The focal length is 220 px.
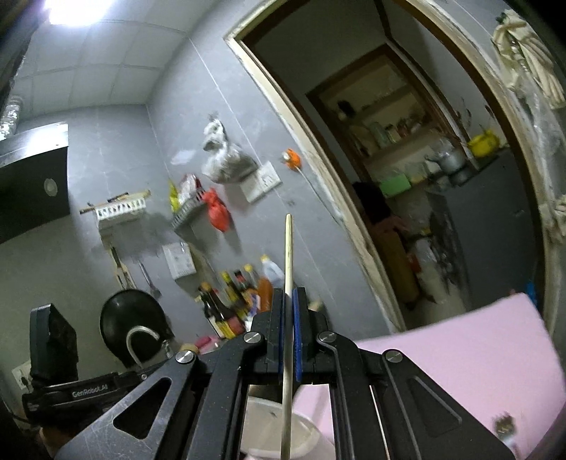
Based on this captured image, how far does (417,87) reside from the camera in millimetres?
1199

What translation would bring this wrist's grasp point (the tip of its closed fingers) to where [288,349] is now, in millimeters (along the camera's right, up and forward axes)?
(1, -15, -37)

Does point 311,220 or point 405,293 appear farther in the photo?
point 405,293

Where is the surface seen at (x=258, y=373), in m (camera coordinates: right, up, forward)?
(-0.009, -0.048, 0.066)

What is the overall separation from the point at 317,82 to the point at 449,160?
1382 millimetres

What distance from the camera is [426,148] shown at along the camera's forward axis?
57.19 inches

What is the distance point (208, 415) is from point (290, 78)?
2.336m

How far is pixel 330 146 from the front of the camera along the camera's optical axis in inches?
70.19

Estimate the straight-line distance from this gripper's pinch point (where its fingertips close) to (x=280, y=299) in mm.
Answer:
22

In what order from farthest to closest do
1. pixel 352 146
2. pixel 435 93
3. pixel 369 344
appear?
pixel 352 146 → pixel 435 93 → pixel 369 344

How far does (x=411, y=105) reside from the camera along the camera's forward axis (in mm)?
1384

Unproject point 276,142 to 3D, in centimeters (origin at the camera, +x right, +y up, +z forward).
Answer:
(-2.7, 33.7, 71.3)

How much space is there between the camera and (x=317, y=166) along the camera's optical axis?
0.679m

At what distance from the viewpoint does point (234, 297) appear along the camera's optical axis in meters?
0.915

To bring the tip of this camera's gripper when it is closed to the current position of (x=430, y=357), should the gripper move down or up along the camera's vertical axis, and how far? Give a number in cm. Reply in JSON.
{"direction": "down", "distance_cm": 16.3}

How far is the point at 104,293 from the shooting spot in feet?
2.109

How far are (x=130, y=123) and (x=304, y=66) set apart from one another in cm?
162.2

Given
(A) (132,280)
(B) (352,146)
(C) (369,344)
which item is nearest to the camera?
(C) (369,344)

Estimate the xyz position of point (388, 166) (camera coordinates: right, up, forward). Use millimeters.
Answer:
(912, 634, 1671)

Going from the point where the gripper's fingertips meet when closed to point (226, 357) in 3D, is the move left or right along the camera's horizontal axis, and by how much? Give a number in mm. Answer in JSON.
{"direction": "left", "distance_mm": 22}

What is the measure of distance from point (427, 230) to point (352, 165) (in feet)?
2.745

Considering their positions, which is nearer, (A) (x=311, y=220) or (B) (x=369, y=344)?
(B) (x=369, y=344)

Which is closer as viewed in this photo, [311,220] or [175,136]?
[311,220]

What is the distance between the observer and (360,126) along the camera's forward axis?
167.6 cm

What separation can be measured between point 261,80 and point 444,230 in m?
1.222

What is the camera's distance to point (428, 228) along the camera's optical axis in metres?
1.484

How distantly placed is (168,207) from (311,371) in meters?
1.181
